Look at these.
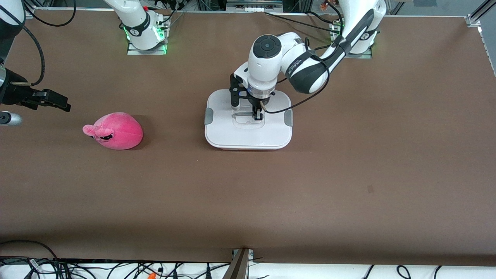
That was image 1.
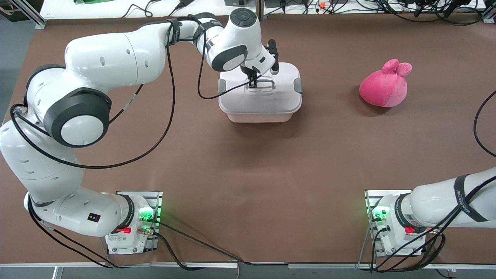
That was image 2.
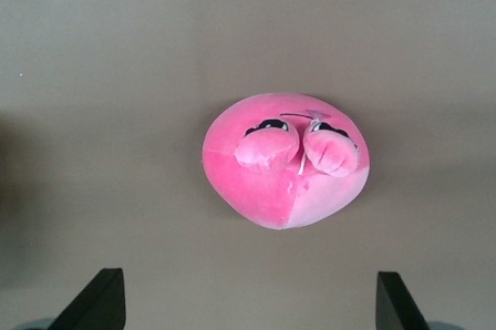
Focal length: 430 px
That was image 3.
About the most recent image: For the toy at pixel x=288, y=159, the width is 159 millimetres.
